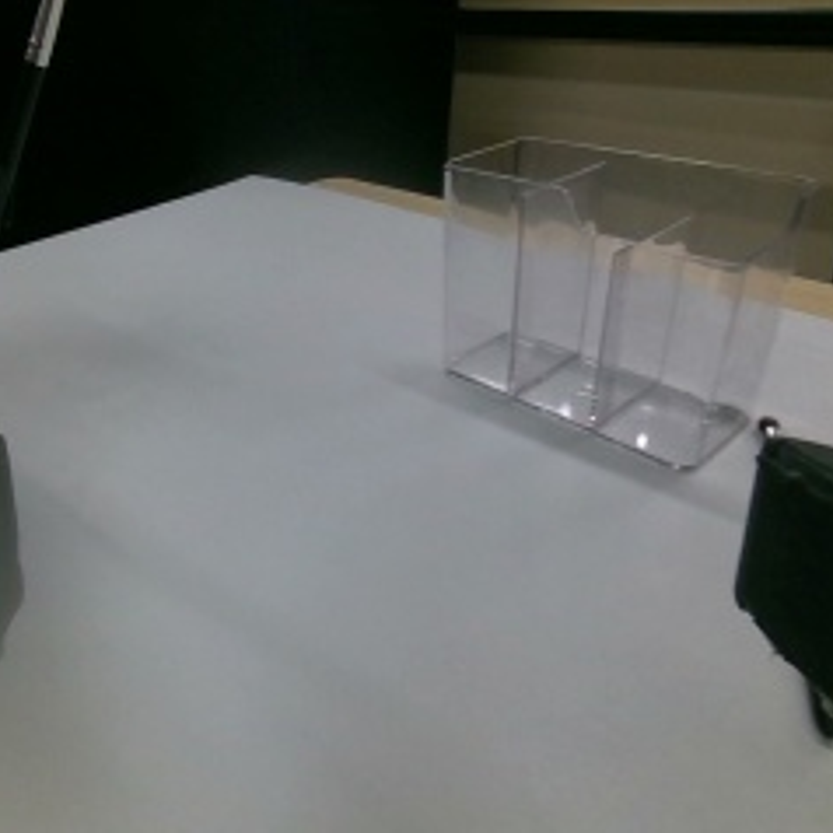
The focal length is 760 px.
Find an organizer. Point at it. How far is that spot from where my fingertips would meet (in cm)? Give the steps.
Where the fingertips would meet: pixel (370, 455), depth ≈ 11.2 cm
Organizer: pixel (617, 246), depth ≈ 27.3 cm
Forward = object depth − fingertip depth = 27.3 − 11.2 = 16.1 cm
Right of the fingertips ≈ 10.2 cm
Down from the fingertips ≈ -6.6 cm
Distance = √(forward² + right² + down²) = √(16.1² + 10.2² + (-6.6)²) = 20.2 cm
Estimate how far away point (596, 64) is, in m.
1.478
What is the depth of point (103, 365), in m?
0.405
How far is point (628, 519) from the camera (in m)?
0.273
